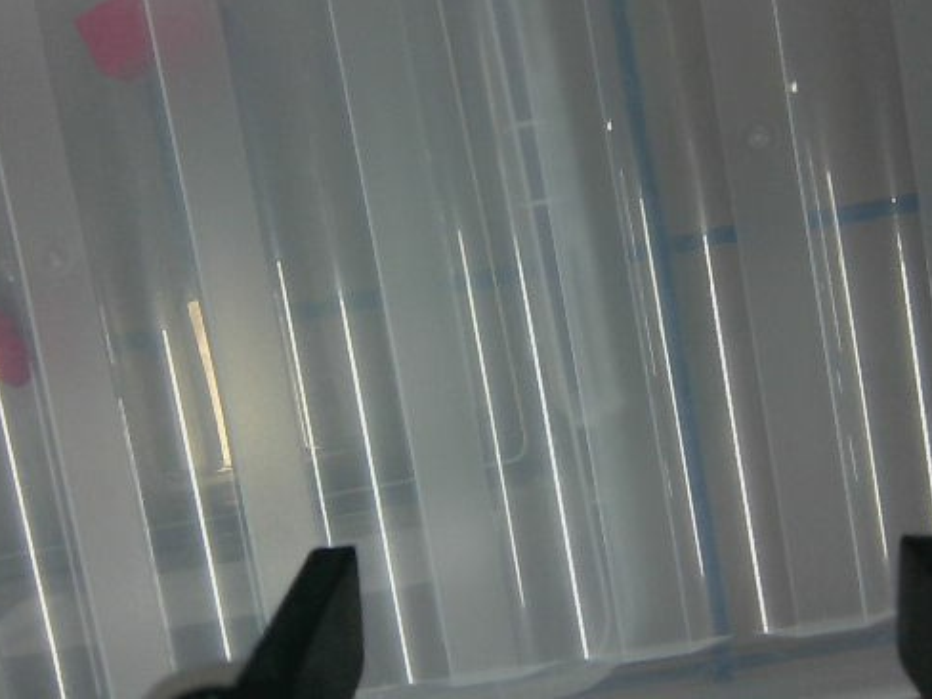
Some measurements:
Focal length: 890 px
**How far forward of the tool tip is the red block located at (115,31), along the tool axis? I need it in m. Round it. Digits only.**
0.32

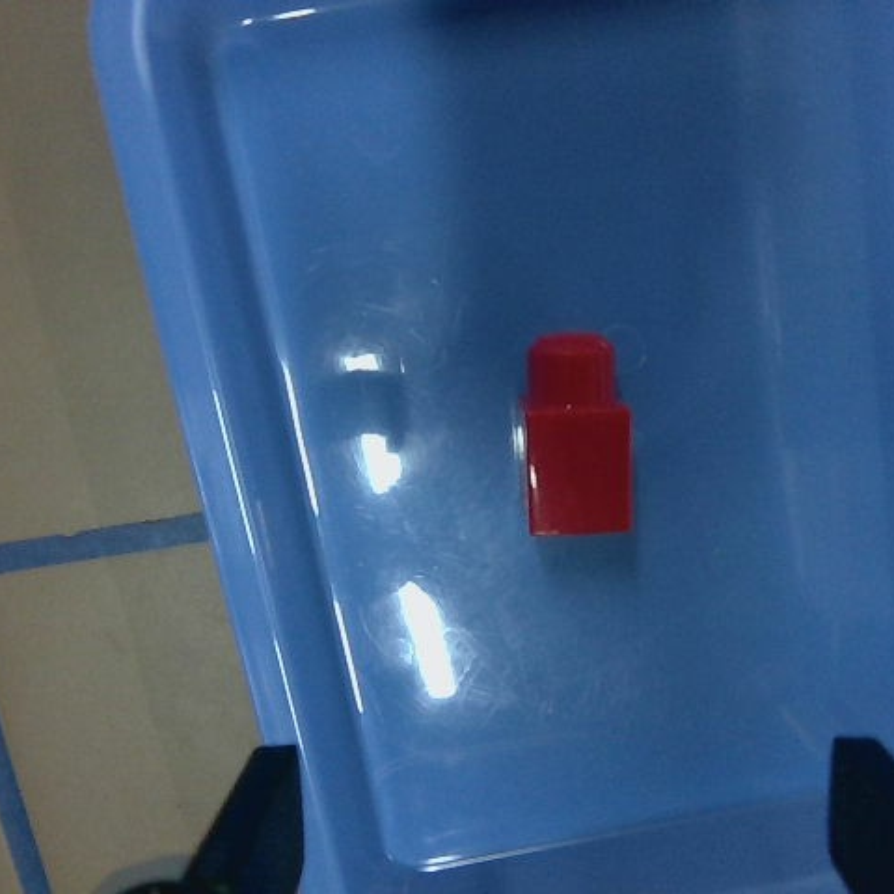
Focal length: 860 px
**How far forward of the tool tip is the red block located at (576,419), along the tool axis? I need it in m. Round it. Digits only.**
0.10

